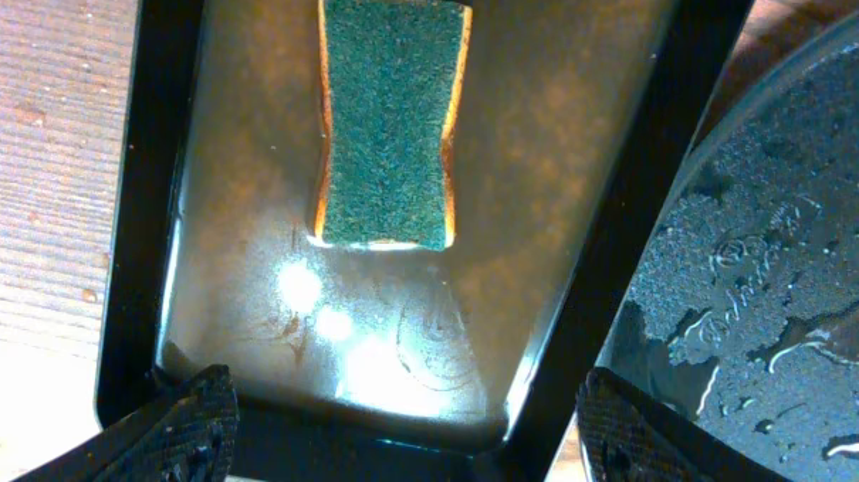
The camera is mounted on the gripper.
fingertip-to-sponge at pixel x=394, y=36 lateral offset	Left by 0.4 cm.
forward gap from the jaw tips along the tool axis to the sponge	9.4 cm.
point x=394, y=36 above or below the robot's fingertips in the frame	Above.
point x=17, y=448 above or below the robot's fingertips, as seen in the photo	Below.
